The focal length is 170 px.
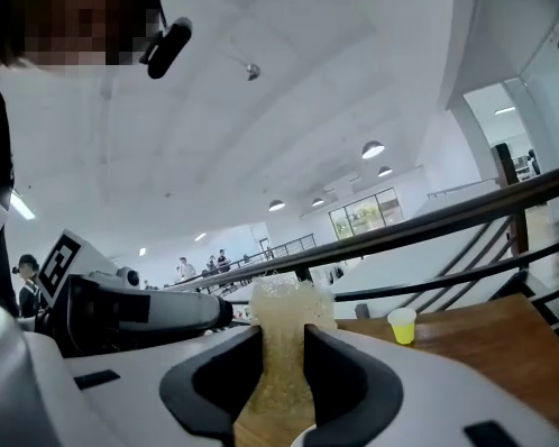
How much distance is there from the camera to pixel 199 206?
4.752 m

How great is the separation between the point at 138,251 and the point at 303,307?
6.245 m

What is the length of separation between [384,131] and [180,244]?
7047mm

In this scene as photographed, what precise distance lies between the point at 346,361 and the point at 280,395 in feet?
0.246

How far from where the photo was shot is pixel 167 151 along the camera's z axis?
3031 millimetres

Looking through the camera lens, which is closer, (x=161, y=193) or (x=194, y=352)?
(x=194, y=352)

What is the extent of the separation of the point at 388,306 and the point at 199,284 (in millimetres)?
2148

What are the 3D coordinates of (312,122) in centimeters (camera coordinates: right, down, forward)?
(74.8, -233.9, 366.3)

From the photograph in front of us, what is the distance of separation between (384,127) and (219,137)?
4250 mm

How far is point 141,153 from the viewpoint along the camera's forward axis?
273.9cm

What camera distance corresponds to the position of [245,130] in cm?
340.6

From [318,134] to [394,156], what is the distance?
263.2 centimetres

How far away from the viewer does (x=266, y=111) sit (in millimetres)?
3117

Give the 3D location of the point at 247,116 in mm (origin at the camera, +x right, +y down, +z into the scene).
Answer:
(-623, -2111, 3078)

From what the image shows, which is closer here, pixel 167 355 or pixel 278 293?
pixel 167 355

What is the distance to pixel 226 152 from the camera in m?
3.769

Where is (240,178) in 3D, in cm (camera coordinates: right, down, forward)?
(-111.1, -132.2, 482.0)

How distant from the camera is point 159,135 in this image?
2.631m

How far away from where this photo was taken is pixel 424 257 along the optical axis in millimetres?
1498

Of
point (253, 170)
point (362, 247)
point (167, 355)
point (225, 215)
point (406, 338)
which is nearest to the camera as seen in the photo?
point (167, 355)

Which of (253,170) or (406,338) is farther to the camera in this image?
(253,170)

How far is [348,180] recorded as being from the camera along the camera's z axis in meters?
5.537

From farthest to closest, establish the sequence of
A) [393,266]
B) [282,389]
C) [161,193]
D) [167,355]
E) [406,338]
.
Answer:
1. [161,193]
2. [393,266]
3. [406,338]
4. [282,389]
5. [167,355]
